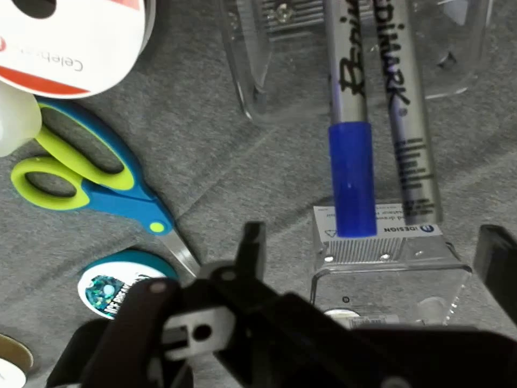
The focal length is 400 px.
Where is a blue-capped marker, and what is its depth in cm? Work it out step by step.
Pixel: (350, 128)
Edge pixels: (331, 120), (366, 117)
Apparent size = √((366 - 331)² + (120 - 117)²) = 35 px
True size ≈ 1.4 cm
Distance from the camera = focal length · true size / apparent size = 400 · 1.4 / 35 = 16.0 cm
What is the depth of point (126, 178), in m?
0.266
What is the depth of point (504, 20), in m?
0.230
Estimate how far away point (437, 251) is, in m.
0.269
